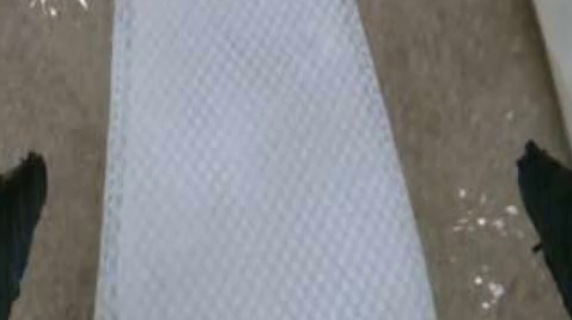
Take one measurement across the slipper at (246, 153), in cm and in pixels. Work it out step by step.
Real size: about 9.8 cm
Edge pixels: (106, 158), (395, 149)
Size in pixels = sqrt((395 - 106)^2 + (158 - 149)^2) = 289 px
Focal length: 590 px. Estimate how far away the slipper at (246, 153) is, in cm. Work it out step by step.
Depth = focal length * real size / size in pixels = 590 * 9.8 / 289 = 20.0 cm
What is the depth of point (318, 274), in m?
0.184
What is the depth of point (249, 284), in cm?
18.3
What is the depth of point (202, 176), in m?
0.194
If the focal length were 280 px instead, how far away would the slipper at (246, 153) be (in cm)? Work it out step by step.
Depth = focal length * real size / size in pixels = 280 * 9.8 / 289 = 9.5 cm
